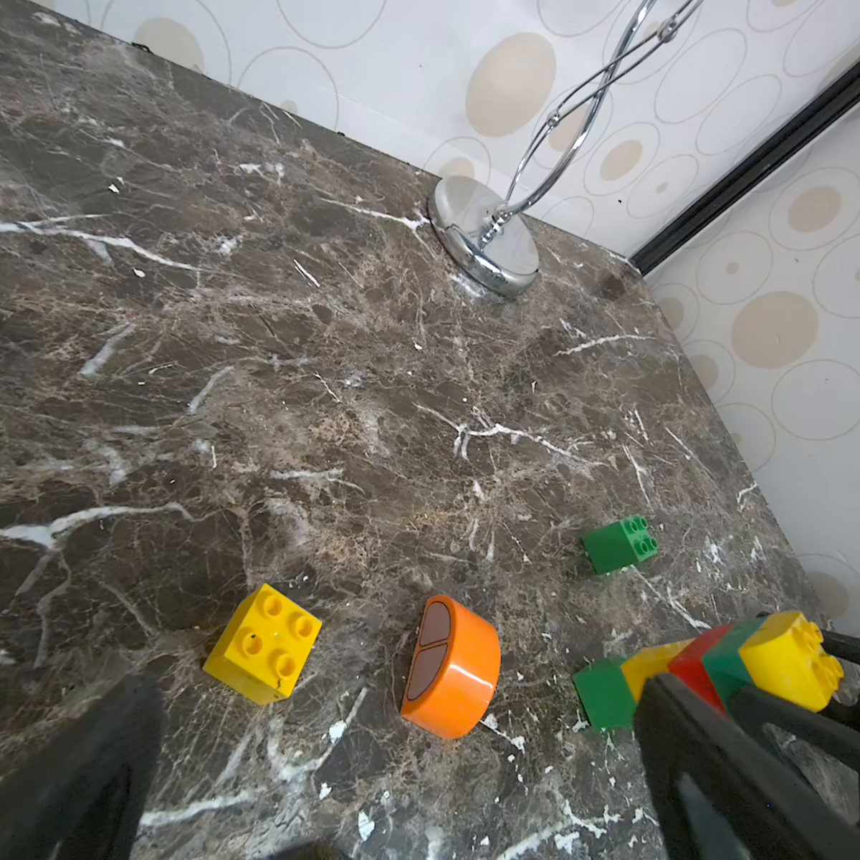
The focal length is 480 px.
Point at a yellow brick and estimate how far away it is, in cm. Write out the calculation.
Position in the image: (265, 643)
Edges: (228, 624), (302, 668)
Apparent size = sqrt((302 - 228)**2 + (668 - 624)**2) = 86 px
True size ~ 3.5 cm
Depth = focal length * true size / apparent size = 480 * 3.5 / 86 = 19.5 cm
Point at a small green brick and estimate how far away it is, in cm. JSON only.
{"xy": [599, 682], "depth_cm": 30.8}
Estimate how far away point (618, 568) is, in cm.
37.6
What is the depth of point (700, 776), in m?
0.077
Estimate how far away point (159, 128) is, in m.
0.351
